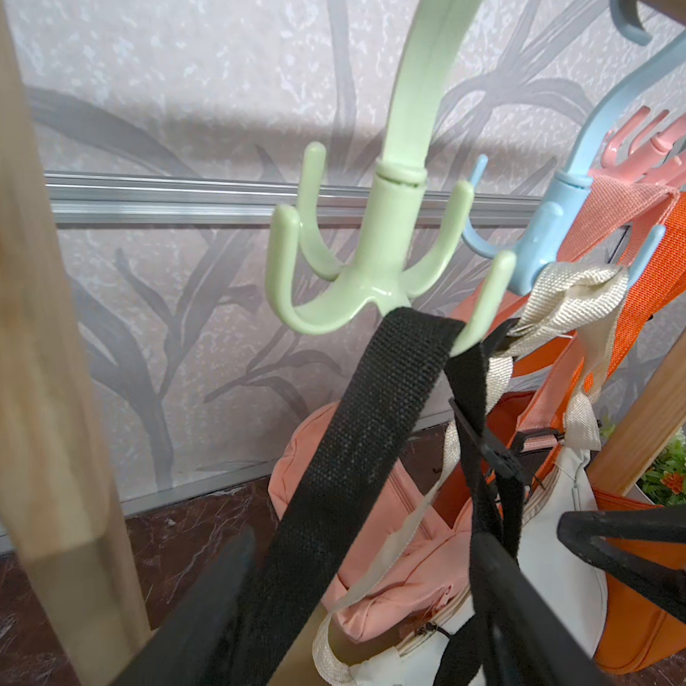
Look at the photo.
Query: Suppose both were swapped for identical balls at the same spots. Which ball would appear larger, the pale blue hook @ (536,248) or the strap @ (410,347)?
Result: the strap
Query: To stretch a string straight from the camera to one object, which needs the shorter string, the strap @ (410,347) or the pale blue hook @ (536,248)?
Result: the strap
Query: Camera's-eye view: which sideways move, left or right, would risk hitting the pale blue hook @ (536,248)?
Result: right
Query: If the robot grabbed at the view's centre and missed the pale blue hook @ (536,248), which way should the next attempt move, right or left?
Result: right
